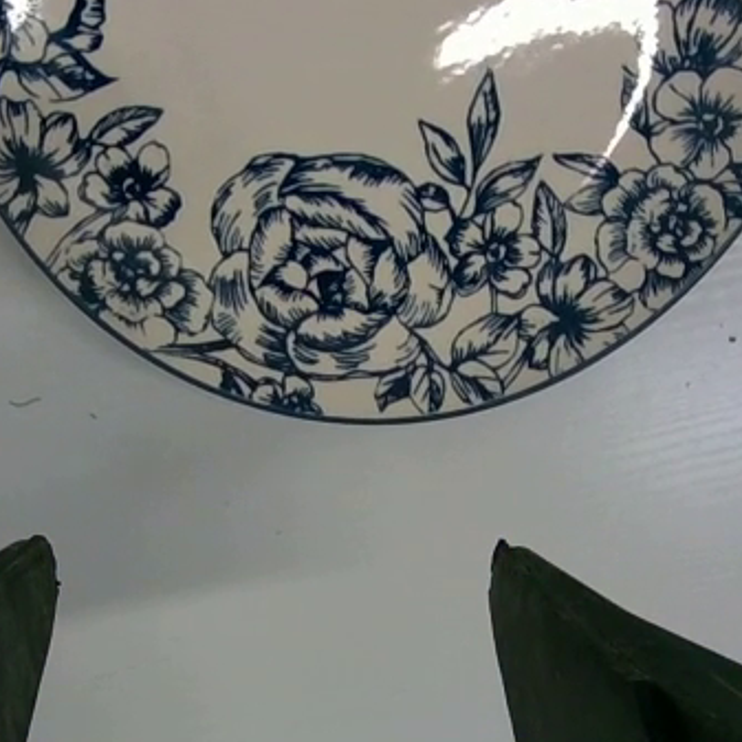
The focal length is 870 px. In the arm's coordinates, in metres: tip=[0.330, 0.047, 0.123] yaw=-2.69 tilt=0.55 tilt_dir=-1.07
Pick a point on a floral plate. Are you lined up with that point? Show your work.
Floral plate: pixel (368, 175)
Spot straight below the gripper: (293, 419)
Gap right in the image ~ 0.021 m
Gap up in the image ~ 0.063 m
Image right, in the arm's axes = (cos(yaw), sin(yaw)) = (cos(-2.69), sin(-2.69)) = (-0.900, -0.436)
Image up, in the arm's axes = (-sin(yaw), cos(yaw)) = (0.436, -0.900)
Move = gap right * image right + gap up * image up = 0.021 * (-0.900, -0.436) + 0.063 * (0.436, -0.900) = (0.009, -0.066) m
Goal = tip + move = (0.330, 0.047) + (0.009, -0.066) = (0.339, -0.019) m
Length of the move = sqrt(0.009**2 + (-0.066)**2) = 0.067 m
Lined up (within 0.02 m)? 0.067 >= 0.02, so no
